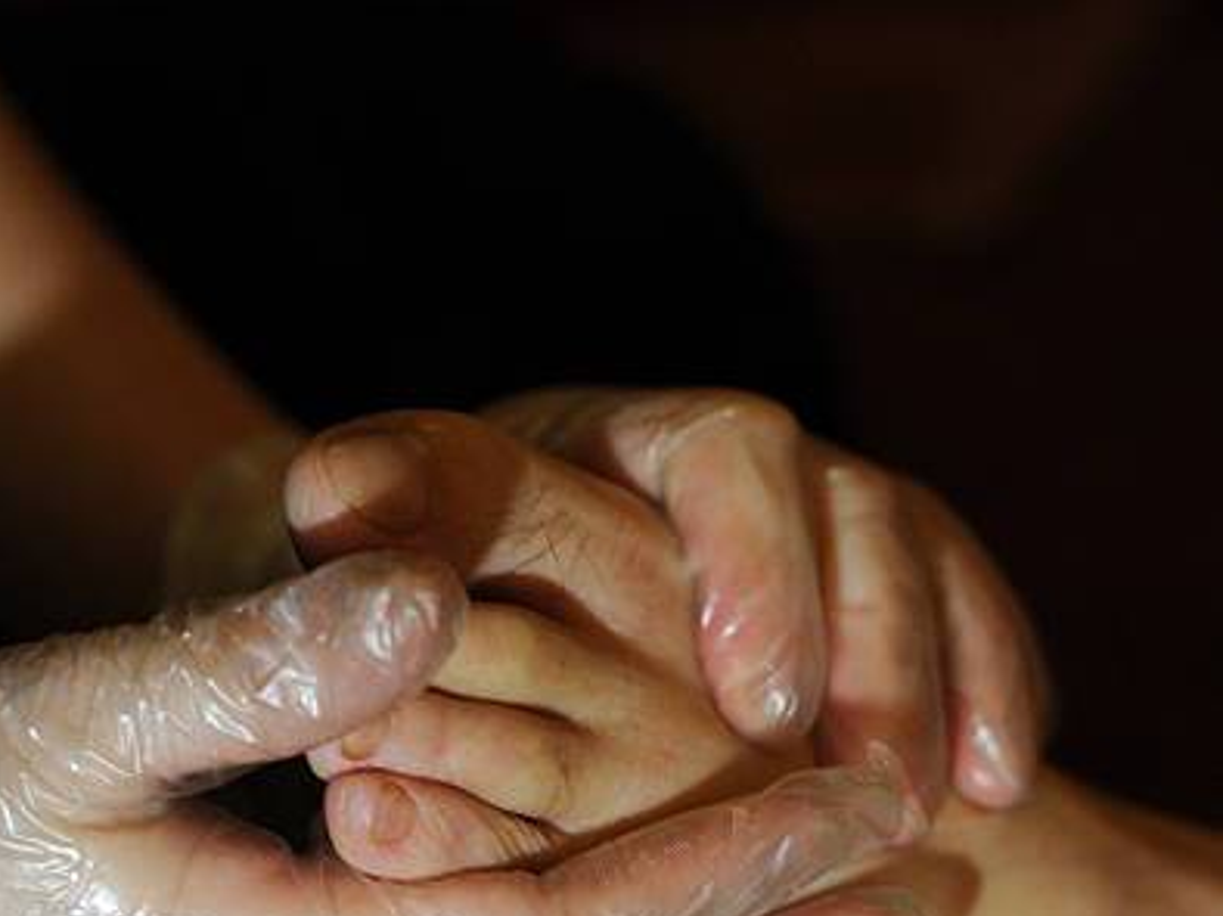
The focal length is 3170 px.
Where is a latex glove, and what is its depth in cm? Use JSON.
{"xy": [824, 582], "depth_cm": 52.0}
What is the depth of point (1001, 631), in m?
0.539
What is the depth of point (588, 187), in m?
0.658
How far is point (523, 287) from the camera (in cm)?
64.7
